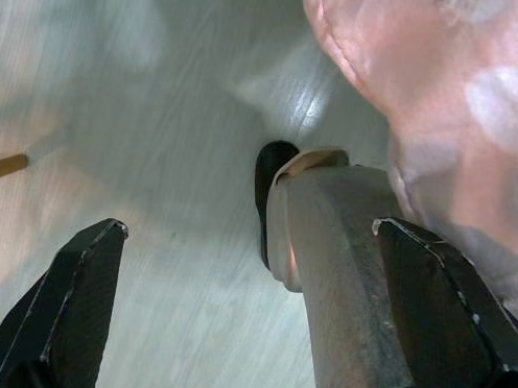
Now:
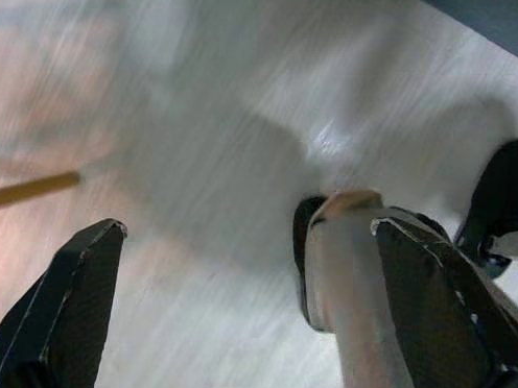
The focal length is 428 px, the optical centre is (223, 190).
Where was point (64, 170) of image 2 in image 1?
[11, 154]
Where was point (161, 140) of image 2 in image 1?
[101, 109]
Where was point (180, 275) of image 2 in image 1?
[142, 240]
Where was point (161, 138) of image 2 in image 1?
[101, 107]
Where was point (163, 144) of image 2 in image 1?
[104, 113]
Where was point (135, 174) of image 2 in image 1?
[82, 147]
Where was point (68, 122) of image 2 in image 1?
[7, 105]
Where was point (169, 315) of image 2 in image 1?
[139, 280]
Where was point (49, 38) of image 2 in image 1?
out of view
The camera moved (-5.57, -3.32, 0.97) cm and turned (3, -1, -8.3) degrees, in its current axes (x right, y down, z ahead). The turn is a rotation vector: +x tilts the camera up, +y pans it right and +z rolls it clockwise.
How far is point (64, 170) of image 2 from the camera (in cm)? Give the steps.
In image 1: (11, 154)
Lens distortion: small
With the camera's turn undone = (11, 154) rotated by (-3, 1, 8.3) degrees = (27, 147)
Disparity in x = 27 − 64 = -37 px
Pixels from centre = 27 − 223 = -196 px
Depth = (focal length × move right − pixels from centre × move ahead) ÷ disparity = (428 × (-5.57) − (-196) × 0.97) ÷ (-37) = (-2383.96 − (-190.12)) ÷ (-37) = -2193.84 ÷ (-37) = 59.3 cm
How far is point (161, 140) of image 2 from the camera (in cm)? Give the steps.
In image 1: (101, 109)
Lens distortion: small
With the camera's turn undone = (101, 109) rotated by (-3, 1, 8.3) degrees = (121, 116)
Disparity in x = 121 − 161 = -40 px
Pixels from centre = 121 − 223 = -102 px
Depth = (focal length × move right − pixels from centre × move ahead) ÷ disparity = (428 × (-5.57) − (-102) × 0.97) ÷ (-40) = (-2383.96 − (-98.94)) ÷ (-40) = -2285.02 ÷ (-40) = 57.1 cm
